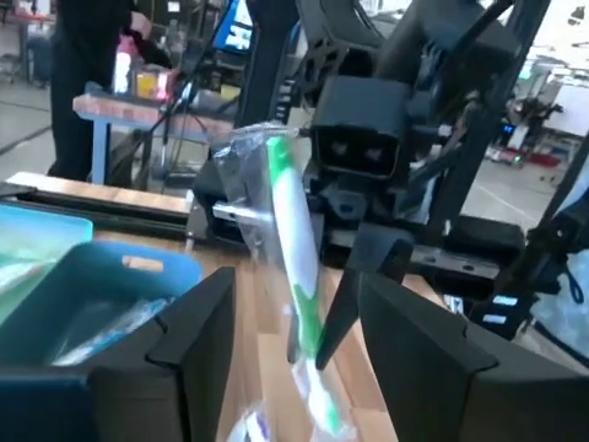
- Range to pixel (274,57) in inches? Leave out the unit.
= 21.1
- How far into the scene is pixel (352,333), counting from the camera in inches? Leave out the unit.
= 20.8
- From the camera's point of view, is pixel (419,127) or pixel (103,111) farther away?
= pixel (103,111)
